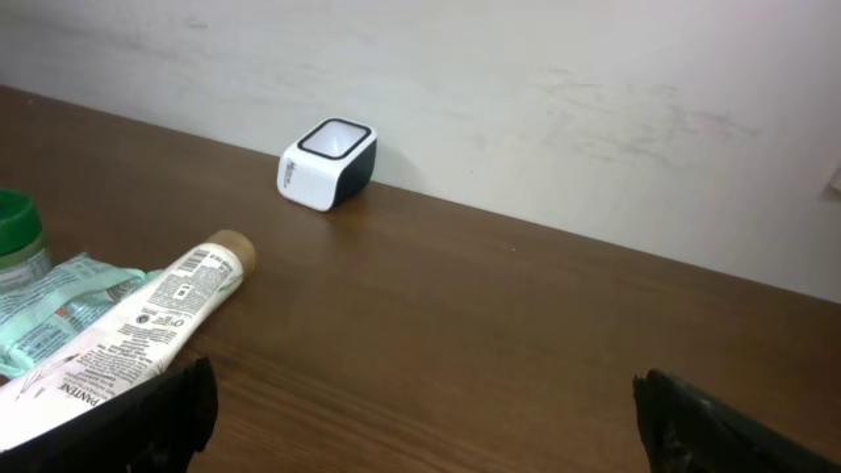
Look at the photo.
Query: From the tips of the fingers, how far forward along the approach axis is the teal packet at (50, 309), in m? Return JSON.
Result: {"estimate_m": 0.152}
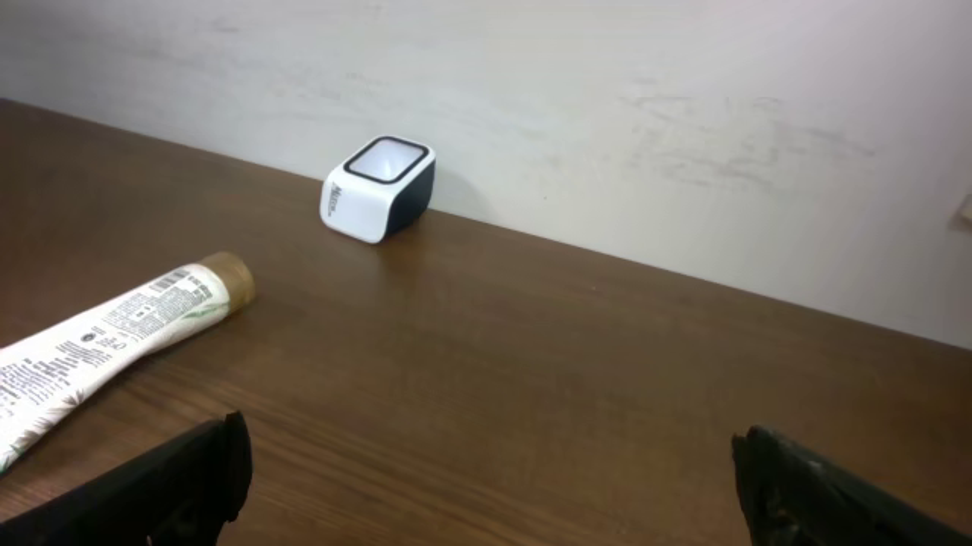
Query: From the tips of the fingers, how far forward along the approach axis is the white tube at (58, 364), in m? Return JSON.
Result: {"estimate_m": 0.152}
